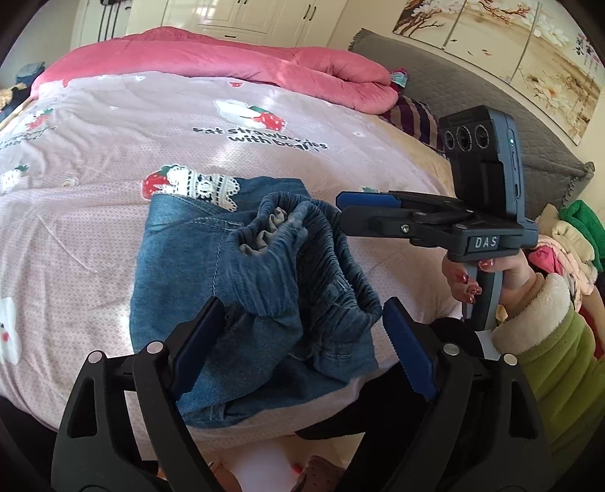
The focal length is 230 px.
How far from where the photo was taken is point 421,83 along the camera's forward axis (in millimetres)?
1174

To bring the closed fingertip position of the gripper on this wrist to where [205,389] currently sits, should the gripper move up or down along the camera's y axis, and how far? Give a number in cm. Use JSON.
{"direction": "down", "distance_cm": 4.8}

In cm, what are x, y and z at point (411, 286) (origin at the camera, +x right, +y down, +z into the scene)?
(13.5, 5.5, 26.0)

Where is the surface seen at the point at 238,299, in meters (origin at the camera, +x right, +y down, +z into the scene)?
(-0.035, 0.032, 0.121)

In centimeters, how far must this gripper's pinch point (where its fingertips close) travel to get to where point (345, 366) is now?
6.7

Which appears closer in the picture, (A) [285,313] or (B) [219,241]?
(A) [285,313]

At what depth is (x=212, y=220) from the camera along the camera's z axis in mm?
159

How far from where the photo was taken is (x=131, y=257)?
0.165 m

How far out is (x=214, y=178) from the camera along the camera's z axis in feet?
0.645

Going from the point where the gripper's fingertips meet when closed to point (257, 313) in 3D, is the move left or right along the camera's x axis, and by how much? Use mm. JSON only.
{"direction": "left", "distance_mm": 24}

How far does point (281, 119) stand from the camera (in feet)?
1.490

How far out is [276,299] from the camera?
0.117 metres

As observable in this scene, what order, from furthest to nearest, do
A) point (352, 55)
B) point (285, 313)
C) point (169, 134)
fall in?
point (352, 55), point (169, 134), point (285, 313)

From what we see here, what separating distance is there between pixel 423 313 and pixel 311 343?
18.2 cm

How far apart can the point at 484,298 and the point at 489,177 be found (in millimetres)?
113

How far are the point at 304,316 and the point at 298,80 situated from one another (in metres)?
0.795

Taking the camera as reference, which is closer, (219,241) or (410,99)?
(219,241)

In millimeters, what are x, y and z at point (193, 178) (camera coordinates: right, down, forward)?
(-95, -55, 183)

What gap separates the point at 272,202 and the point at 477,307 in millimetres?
210

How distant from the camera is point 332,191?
330mm

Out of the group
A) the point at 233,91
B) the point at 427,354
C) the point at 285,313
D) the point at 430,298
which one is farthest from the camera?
the point at 233,91

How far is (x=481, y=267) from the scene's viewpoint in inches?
6.01

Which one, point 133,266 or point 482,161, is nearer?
point 482,161

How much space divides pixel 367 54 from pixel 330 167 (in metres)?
1.935

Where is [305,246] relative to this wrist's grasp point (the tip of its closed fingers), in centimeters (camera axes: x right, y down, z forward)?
(0.2, -3.1, 1.4)

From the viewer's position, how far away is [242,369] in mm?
112

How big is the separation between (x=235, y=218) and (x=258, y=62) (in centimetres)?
69.9
